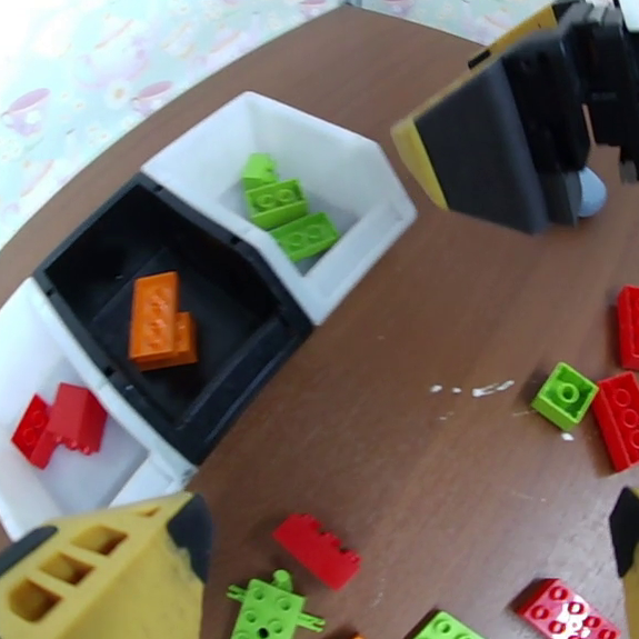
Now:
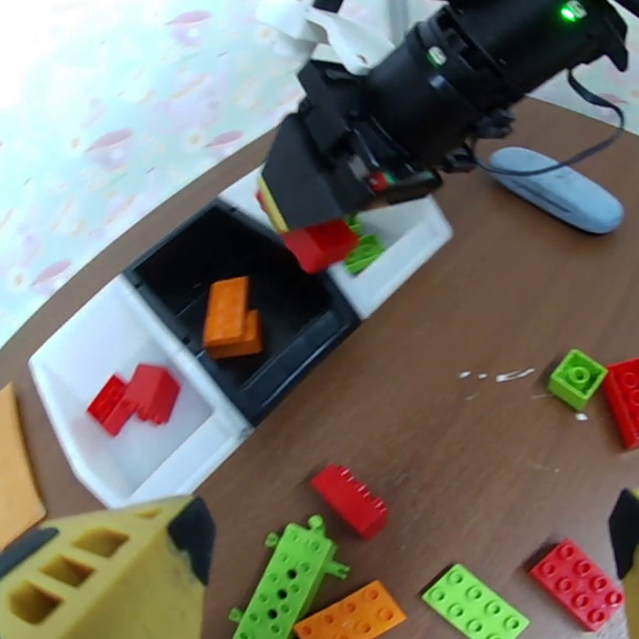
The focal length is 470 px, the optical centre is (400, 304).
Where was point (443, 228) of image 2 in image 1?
[407, 209]
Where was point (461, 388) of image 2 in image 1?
[433, 406]
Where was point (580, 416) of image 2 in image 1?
[566, 435]
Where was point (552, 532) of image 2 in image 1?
[542, 570]
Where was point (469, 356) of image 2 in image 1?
[440, 366]
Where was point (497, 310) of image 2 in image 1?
[470, 308]
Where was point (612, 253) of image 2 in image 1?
[594, 241]
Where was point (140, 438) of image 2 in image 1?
[73, 468]
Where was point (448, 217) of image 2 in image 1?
[410, 195]
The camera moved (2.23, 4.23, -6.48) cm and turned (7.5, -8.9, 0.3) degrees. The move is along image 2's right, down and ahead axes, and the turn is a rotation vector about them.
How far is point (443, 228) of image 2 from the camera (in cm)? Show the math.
Match in image 1: (407, 209)
Lens distortion: small
Without the rotation = (407, 209) rotated by (-7.5, 8.9, -0.3) degrees = (480, 271)
Disparity in y = 271 - 228 = 43 px
Pixels from centre = 271 - 304 = -33 px
Depth = (focal length * move down - pixels from centre * move ahead) / disparity = (470 * 4.23 - (-33) * (-6.48)) / 43 = (1988.1 - 213.84) / 43 = 1774.26 / 43 = 41.3 cm
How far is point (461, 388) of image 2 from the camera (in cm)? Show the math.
Match in image 1: (433, 406)
Lens distortion: small
Without the rotation = (433, 406) rotated by (-7.5, 8.9, -0.3) degrees = (511, 476)
Disparity in y = 476 - 388 = 88 px
Pixels from centre = 476 - 304 = 172 px
Depth = (focal length * move down - pixels from centre * move ahead) / disparity = (470 * 4.23 - 172 * (-6.48)) / 88 = (1988.1 - (-1114.56)) / 88 = 3102.66 / 88 = 35.3 cm
